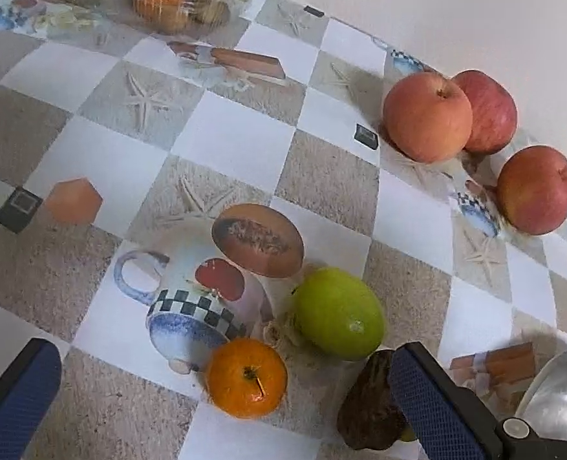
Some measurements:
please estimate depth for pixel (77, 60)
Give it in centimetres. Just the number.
22.8
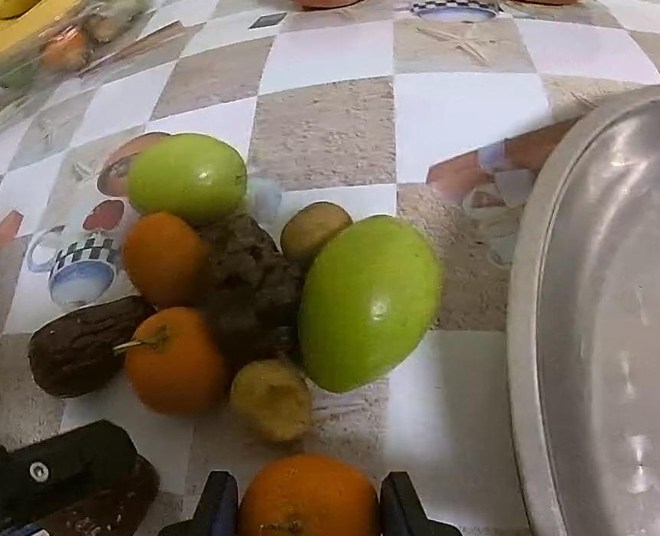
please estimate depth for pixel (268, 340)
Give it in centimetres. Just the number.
13.3
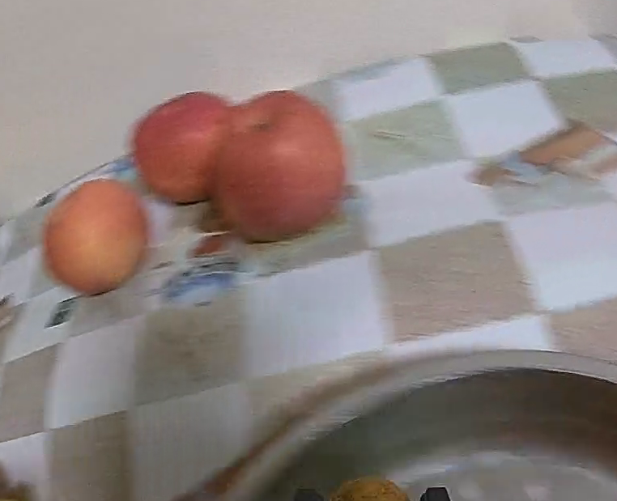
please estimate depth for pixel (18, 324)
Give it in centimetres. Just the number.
31.6
